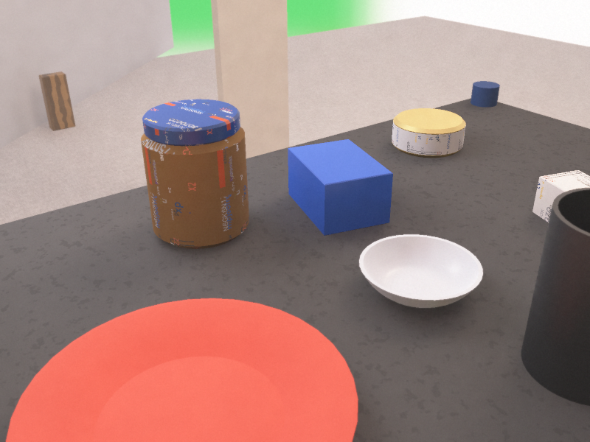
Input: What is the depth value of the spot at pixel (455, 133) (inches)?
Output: 27.4 inches.
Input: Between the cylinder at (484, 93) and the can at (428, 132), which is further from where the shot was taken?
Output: The cylinder.
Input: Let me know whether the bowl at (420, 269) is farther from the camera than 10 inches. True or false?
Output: True.
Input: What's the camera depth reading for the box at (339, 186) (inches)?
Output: 20.9 inches.
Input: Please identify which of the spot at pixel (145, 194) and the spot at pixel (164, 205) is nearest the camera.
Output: The spot at pixel (164, 205).
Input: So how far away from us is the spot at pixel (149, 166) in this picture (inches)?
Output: 19.8 inches.
